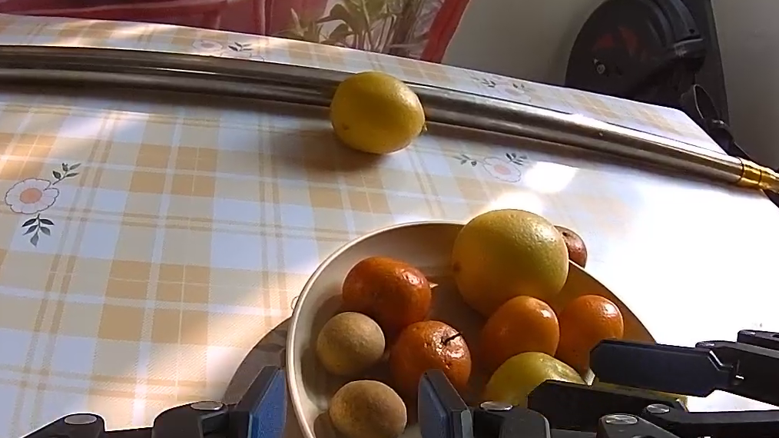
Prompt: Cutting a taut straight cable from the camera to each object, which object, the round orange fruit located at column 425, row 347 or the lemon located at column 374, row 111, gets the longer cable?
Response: the lemon

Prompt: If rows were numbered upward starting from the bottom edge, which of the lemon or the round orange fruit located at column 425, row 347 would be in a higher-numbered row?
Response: the lemon

